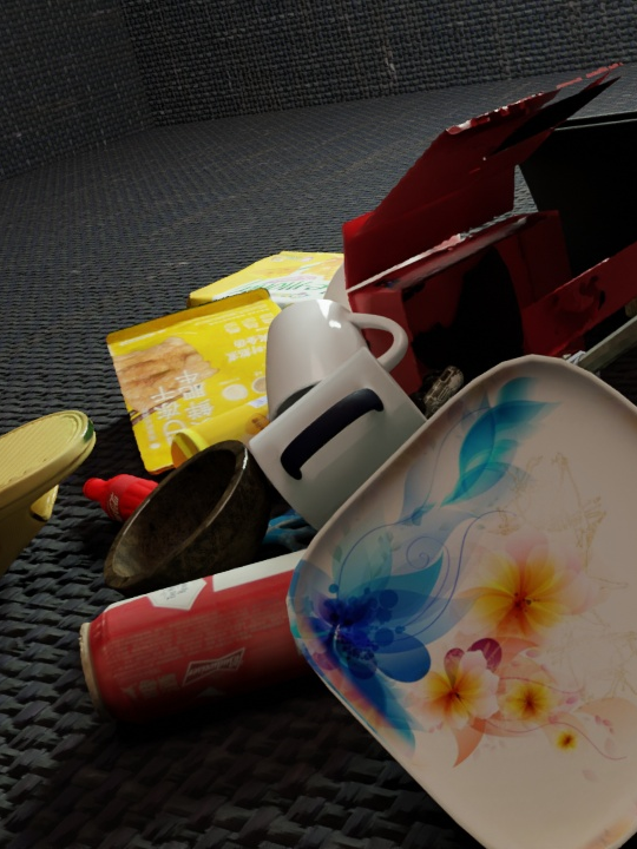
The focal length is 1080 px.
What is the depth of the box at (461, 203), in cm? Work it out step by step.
Edges: (394, 372), (636, 259)
True size ≈ 23.7 cm
Size in pixels = √((636 - 394)² + (372 - 259)²) = 267 px
Distance from the camera = focal length · true size / size in pixels = 1080 · 23.7 / 267 = 95.9 cm
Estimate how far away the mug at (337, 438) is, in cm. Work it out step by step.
Edges: (276, 490), (396, 382)
True size ≈ 10.2 cm
Size in pixels = √((396 - 276)² + (490 - 382)²) = 161 px
Distance from the camera = focal length · true size / size in pixels = 1080 · 10.2 / 161 = 68.4 cm
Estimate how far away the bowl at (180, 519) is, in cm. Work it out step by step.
Edges: (106, 584), (266, 479)
True size ≈ 12.3 cm
Size in pixels = √((266 - 106)² + (584 - 479)²) = 191 px
Distance from the camera = focal length · true size / size in pixels = 1080 · 12.3 / 191 = 69.5 cm
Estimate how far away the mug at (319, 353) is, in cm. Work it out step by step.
Edges: (265, 390), (406, 332)
True size ≈ 10.8 cm
Size in pixels = √((406 - 265)² + (390 - 332)²) = 152 px
Distance from the camera = focal length · true size / size in pixels = 1080 · 10.8 / 152 = 76.7 cm
